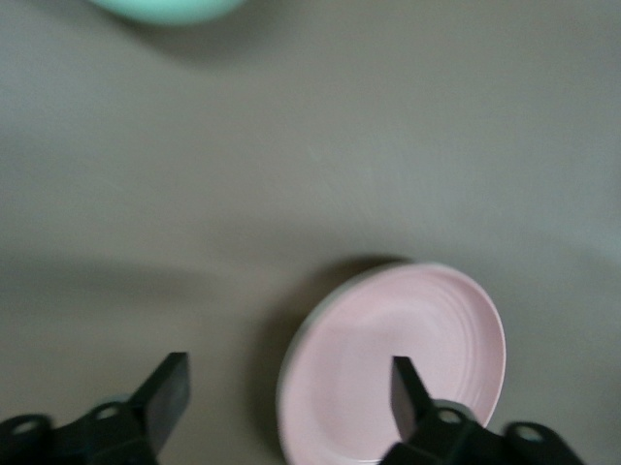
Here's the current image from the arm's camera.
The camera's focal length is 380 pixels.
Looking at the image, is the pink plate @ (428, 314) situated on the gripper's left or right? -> right
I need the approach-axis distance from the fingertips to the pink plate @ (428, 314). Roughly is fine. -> ~13 cm
